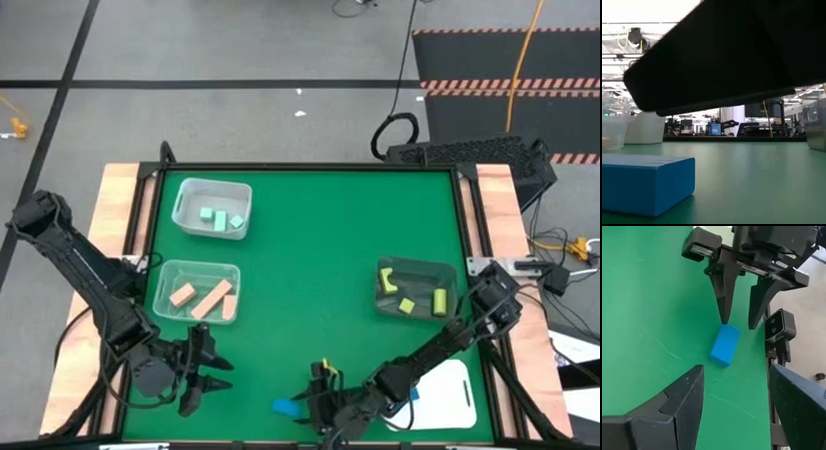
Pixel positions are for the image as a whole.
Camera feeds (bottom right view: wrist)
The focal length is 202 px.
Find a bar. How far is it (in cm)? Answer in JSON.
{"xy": [724, 344], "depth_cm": 27.8}
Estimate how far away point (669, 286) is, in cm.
30.8
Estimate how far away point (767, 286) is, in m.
0.278
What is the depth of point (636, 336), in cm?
24.9
